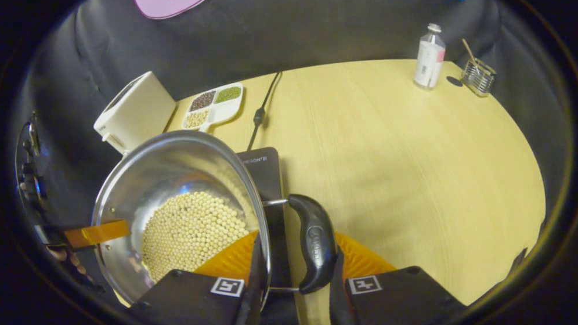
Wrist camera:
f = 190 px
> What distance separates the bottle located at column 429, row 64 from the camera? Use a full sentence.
From the lens, the bottle located at column 429, row 64 is about 26.1 centimetres away.
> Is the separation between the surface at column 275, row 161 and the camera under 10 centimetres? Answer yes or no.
No
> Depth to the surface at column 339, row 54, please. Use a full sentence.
The z-distance from the camera to the surface at column 339, row 54 is 42.0 centimetres.
